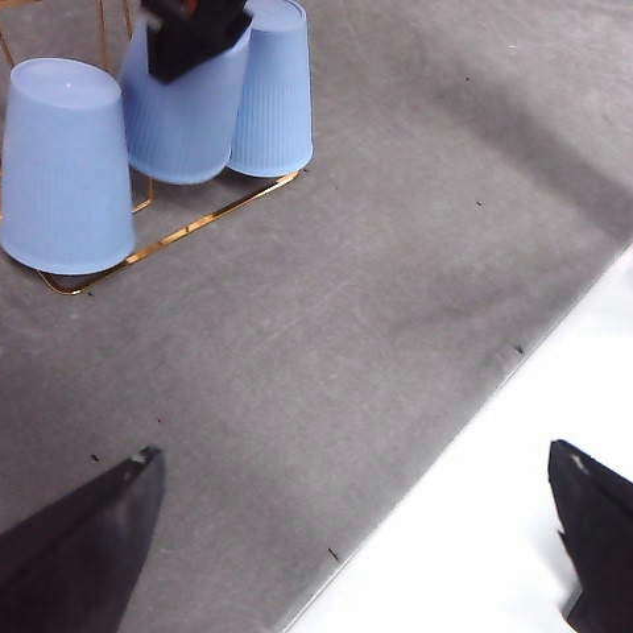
the blue cup at (65,185) fingertip range: 29.3 cm
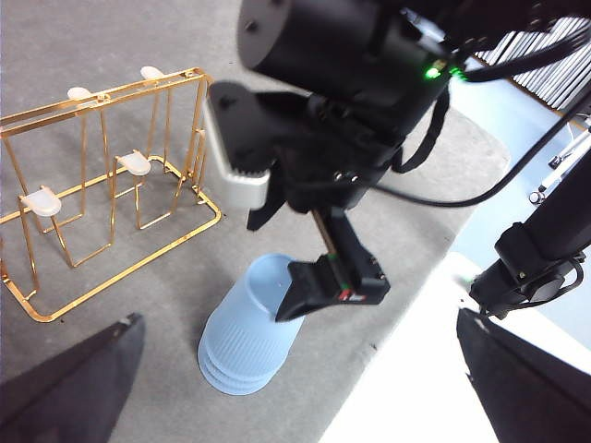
the blue cup at (243,350) fingertip range: 24.3 cm
